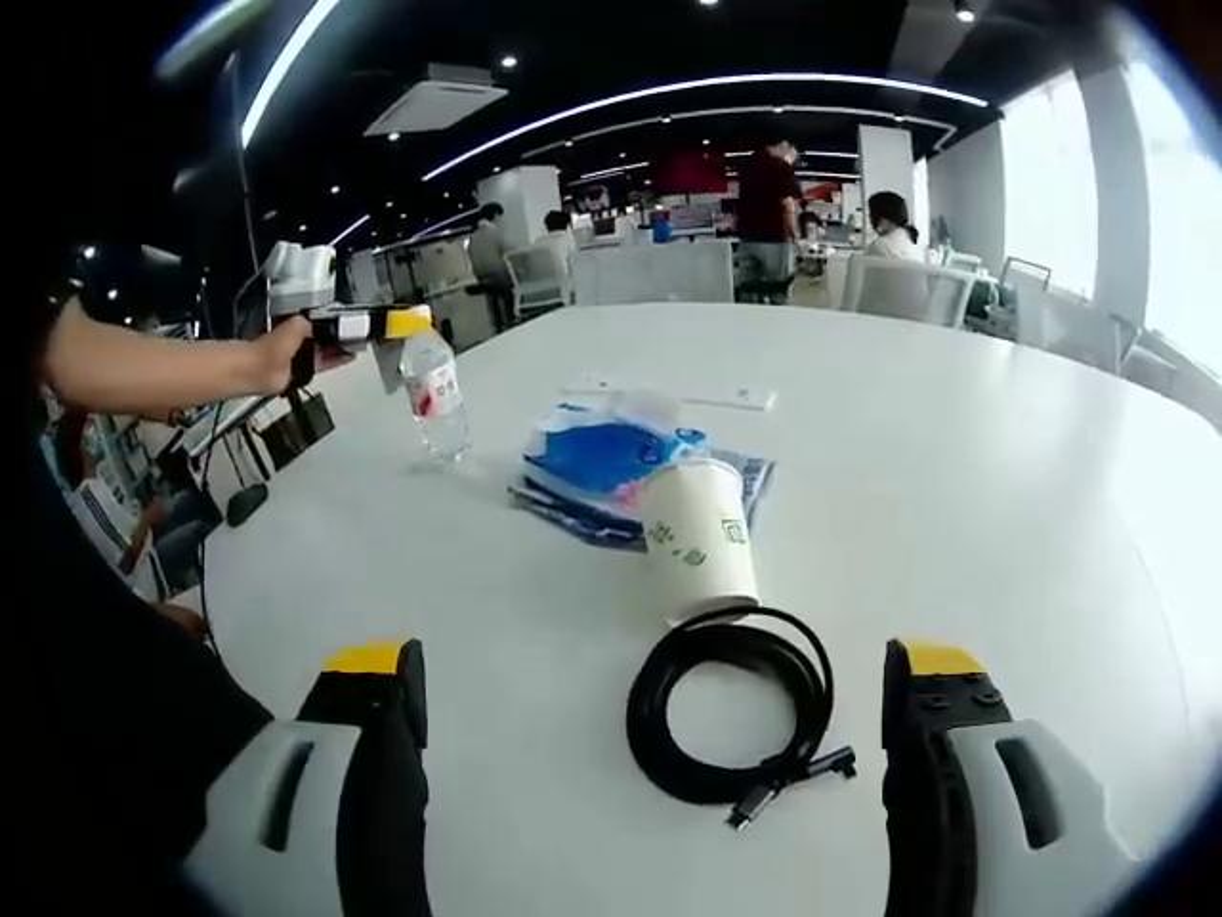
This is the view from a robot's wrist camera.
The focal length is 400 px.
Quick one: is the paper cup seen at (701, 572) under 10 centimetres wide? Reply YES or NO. YES
